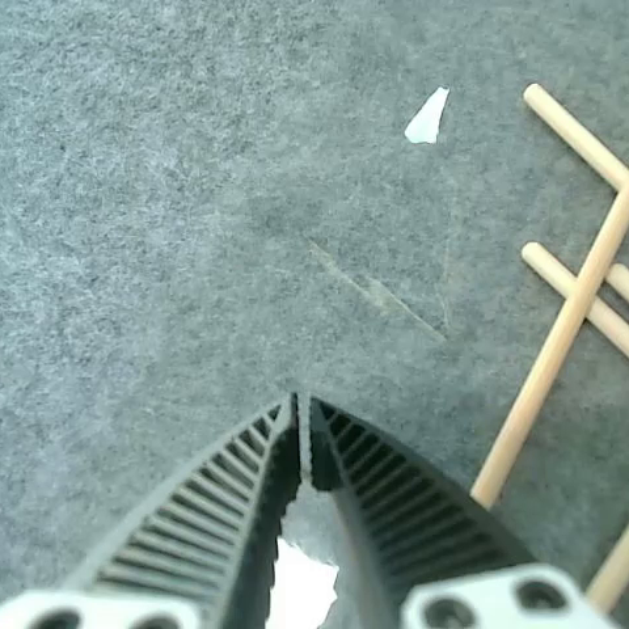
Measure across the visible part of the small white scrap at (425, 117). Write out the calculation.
True size ≈ 1.2 cm
Edge pixels: (419, 142), (431, 95)
Apparent size = √((431 − 419)² + (142 − 95)²) = 49 px
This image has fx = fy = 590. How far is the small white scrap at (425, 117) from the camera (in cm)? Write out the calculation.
Depth = focal length × true size ÷ apparent size = 590 × 1.2 ÷ 49 = 14.4 cm
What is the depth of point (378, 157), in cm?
14.9
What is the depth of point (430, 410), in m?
0.140
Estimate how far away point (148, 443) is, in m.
0.144
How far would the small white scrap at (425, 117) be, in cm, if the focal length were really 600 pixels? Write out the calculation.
Depth = focal length × true size ÷ apparent size = 600 × 1.2 ÷ 49 = 14.7 cm
